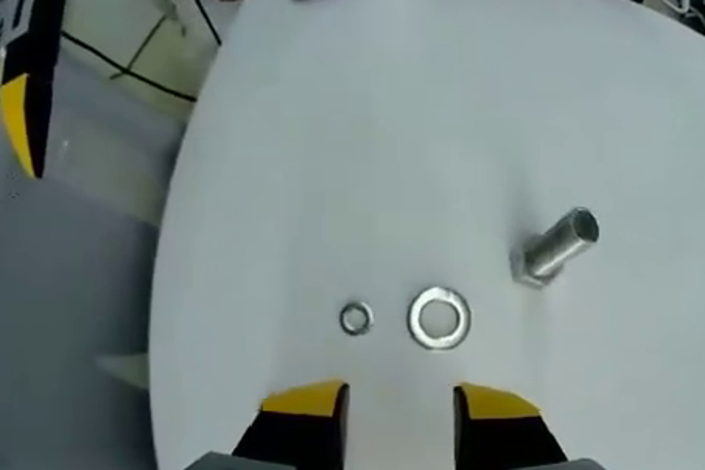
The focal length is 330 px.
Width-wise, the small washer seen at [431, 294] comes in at 3.5 cm.
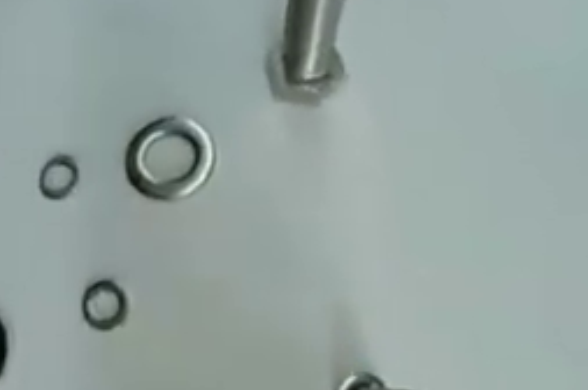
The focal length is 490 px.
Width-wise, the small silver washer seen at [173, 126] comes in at 3.6 cm.
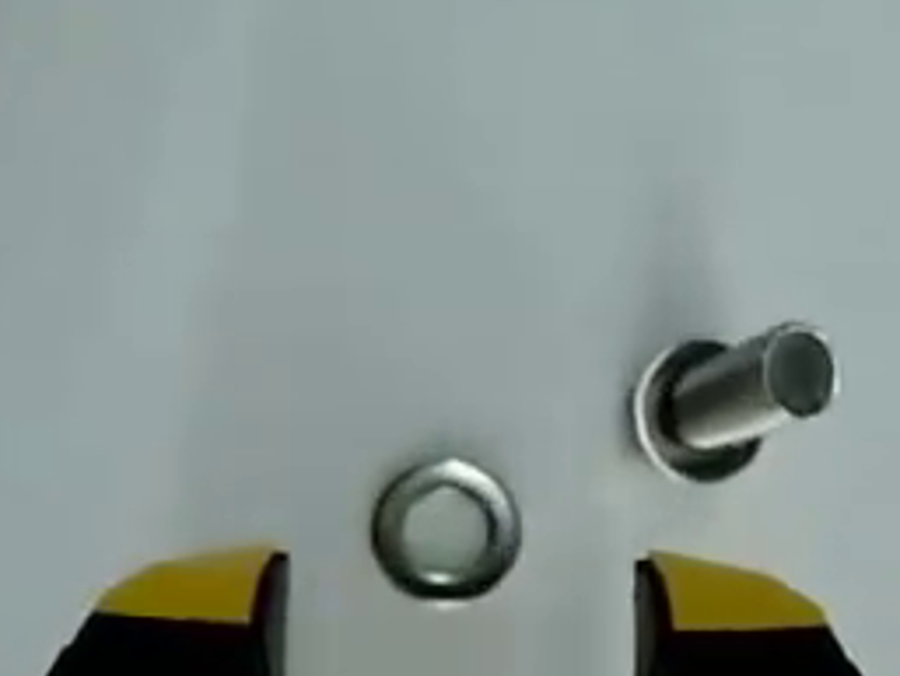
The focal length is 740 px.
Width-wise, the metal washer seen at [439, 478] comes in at 3.5 cm.
